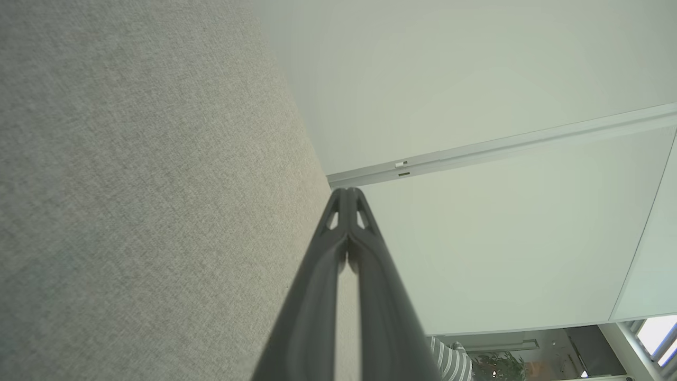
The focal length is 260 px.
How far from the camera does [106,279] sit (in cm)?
11.2

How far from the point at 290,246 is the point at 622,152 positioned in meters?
0.853

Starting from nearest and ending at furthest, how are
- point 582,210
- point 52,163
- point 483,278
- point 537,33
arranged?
point 52,163
point 537,33
point 582,210
point 483,278

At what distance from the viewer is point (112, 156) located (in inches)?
4.86

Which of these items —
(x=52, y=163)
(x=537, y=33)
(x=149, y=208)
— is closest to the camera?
(x=52, y=163)

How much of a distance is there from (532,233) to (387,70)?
679 millimetres

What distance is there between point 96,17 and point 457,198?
2.724 feet

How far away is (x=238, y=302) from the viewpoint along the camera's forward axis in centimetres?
18.4

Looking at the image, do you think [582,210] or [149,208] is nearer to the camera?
[149,208]

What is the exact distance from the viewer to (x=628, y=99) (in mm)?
548

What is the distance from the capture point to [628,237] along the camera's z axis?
750 millimetres

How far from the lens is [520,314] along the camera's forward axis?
100.6 centimetres

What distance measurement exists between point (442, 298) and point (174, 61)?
1146mm

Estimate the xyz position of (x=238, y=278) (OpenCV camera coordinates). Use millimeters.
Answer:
(-73, 67, 187)

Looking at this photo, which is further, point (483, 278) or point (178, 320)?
point (483, 278)

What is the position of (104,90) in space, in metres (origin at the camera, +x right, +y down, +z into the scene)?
(-0.118, -0.048, 0.124)

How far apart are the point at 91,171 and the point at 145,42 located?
90mm

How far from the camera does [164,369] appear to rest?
12.9 cm

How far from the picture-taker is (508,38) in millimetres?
527

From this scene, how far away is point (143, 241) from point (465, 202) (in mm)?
819

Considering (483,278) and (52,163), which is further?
(483,278)

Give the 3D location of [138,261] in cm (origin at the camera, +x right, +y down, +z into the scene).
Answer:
(-10.1, 3.8, 12.7)

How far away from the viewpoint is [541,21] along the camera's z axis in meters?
0.498
